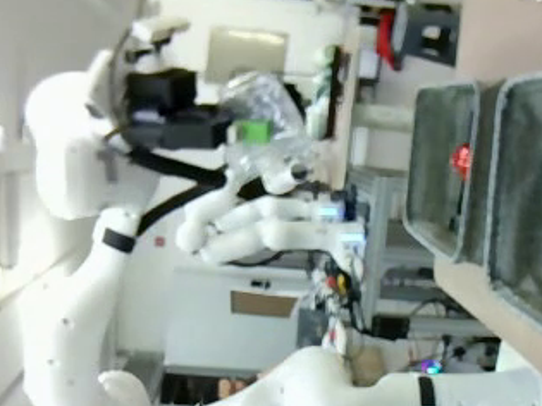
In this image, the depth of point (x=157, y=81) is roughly 66.3 centimetres.
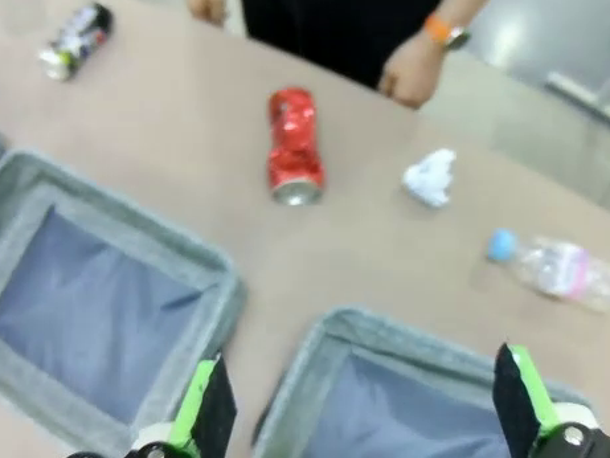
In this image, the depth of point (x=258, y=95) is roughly 57.6 centimetres.
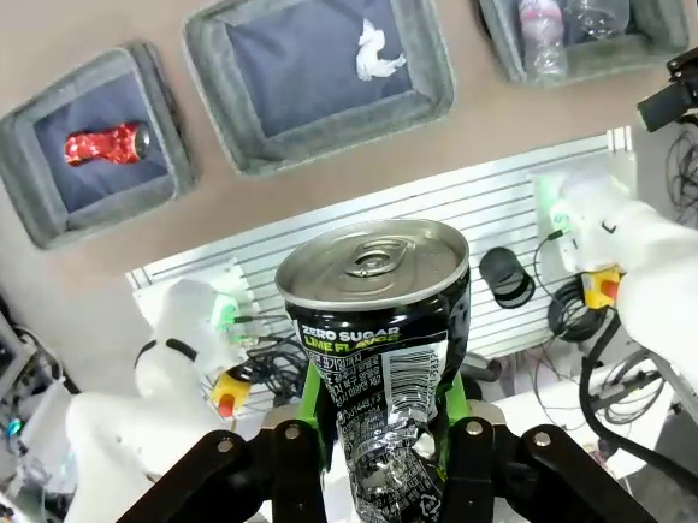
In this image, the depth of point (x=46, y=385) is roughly 191.8 centimetres.
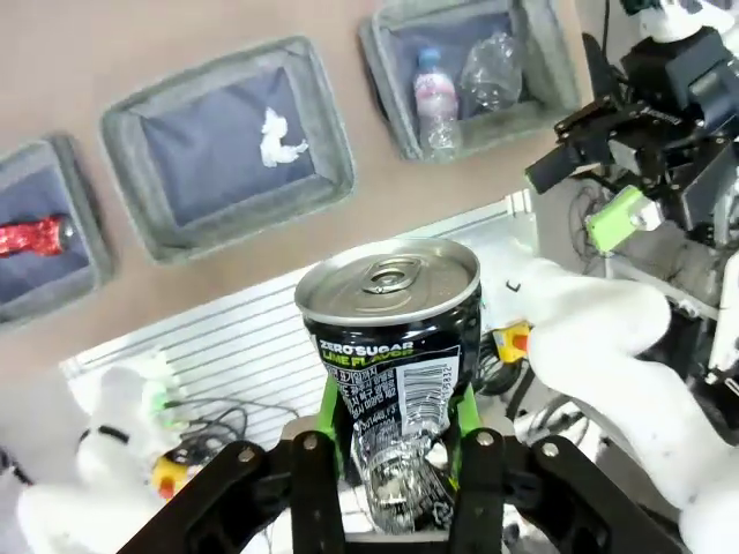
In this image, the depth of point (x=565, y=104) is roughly 55.3 centimetres.
